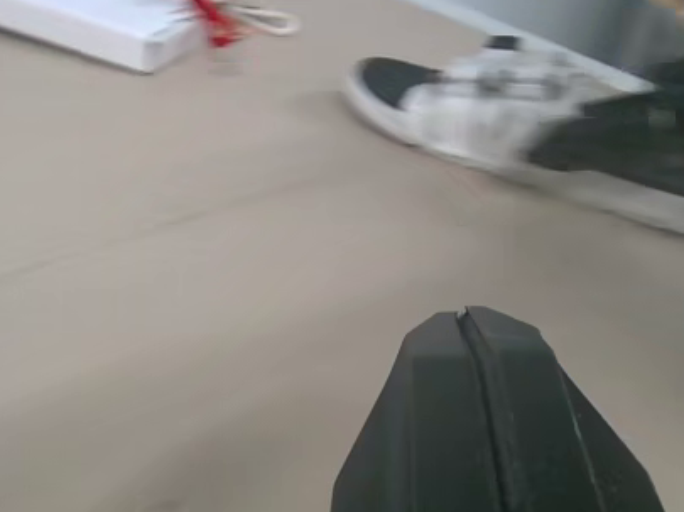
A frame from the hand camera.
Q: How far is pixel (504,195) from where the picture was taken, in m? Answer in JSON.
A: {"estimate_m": 0.418}
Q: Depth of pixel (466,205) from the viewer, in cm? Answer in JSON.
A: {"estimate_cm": 39.3}
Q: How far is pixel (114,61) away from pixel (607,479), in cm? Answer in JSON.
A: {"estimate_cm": 47.2}
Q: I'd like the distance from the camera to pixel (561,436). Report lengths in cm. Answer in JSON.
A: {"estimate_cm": 6.3}
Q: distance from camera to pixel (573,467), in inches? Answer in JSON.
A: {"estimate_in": 2.4}
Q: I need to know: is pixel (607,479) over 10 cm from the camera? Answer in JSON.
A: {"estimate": false}
